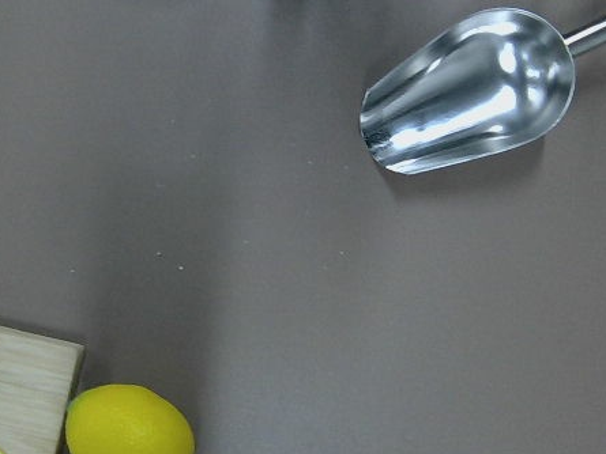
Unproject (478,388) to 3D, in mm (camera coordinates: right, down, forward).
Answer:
(125, 115, 462)

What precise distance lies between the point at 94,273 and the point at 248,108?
0.548 ft

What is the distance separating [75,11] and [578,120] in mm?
389

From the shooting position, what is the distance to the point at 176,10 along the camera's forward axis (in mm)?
471

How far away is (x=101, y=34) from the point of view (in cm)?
46.7

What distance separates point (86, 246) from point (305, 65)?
0.212 m

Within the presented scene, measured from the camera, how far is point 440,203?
18.46 inches

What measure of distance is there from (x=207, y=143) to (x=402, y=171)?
14.5 cm

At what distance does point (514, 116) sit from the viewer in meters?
0.449

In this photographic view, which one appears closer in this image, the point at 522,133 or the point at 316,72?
the point at 522,133

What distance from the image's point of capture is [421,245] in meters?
0.467

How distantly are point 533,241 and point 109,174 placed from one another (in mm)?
316

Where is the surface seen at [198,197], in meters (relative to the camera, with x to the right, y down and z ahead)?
(-0.078, -0.022, 0.463)

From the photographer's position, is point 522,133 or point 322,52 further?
point 322,52

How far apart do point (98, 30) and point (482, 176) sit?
31.0 cm

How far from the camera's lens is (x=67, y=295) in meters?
0.455

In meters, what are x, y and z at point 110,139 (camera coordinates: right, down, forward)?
(-0.144, -0.066, 0.463)

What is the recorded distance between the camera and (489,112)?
0.451 m

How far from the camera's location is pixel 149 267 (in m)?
0.458

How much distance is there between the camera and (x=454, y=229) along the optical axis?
468 mm
